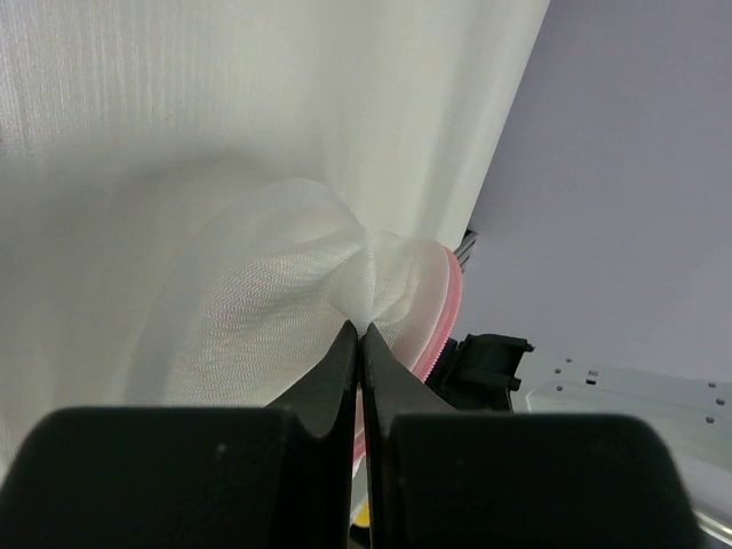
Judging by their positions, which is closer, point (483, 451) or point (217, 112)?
point (483, 451)

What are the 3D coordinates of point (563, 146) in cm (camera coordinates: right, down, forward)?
(28.4, -18.8, 64.6)

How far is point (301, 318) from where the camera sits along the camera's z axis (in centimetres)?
15.9

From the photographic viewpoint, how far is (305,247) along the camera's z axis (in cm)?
15.8

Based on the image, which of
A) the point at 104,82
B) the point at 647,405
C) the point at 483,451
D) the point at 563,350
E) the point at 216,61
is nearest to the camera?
the point at 483,451

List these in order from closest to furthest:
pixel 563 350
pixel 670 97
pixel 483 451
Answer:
pixel 483 451
pixel 670 97
pixel 563 350

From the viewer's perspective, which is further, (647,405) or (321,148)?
(647,405)

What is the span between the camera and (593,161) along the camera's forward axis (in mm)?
635

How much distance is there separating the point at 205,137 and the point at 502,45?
36.4 cm

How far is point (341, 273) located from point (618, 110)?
1.985 feet

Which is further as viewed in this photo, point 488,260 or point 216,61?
point 488,260

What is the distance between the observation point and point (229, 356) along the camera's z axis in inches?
6.25

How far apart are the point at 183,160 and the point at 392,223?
0.223 metres

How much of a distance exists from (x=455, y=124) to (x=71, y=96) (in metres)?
0.333

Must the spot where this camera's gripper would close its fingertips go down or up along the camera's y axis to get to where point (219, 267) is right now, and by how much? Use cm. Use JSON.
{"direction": "up", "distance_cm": 2.2}

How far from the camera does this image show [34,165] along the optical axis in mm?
106

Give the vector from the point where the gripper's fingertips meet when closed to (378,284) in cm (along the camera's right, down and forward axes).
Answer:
(0.7, -1.6, 0.4)

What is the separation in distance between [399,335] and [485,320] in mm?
686

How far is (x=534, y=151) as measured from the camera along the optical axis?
667 mm

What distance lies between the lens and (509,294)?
0.764 m

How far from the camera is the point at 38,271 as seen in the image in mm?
117

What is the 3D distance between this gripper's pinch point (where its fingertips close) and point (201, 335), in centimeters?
5.5

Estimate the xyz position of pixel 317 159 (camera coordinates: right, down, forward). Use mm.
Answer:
(-24, -57, 217)

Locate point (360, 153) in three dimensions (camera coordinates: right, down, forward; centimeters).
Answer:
(-0.4, -7.0, 25.5)

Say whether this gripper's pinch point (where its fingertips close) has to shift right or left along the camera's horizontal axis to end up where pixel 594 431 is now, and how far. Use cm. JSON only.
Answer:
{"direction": "right", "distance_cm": 2.0}

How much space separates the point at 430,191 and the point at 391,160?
4.52 inches

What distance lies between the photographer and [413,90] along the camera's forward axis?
282 mm
